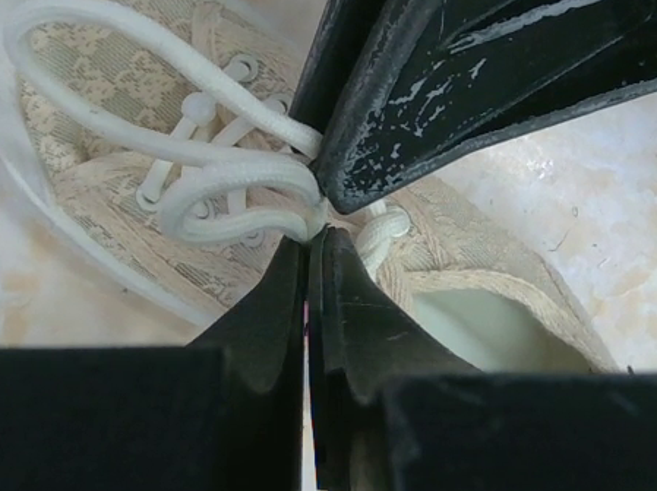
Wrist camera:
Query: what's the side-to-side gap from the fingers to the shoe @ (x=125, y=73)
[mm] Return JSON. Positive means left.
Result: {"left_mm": 60}
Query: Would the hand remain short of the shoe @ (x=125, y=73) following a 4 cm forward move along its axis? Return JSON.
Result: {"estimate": true}
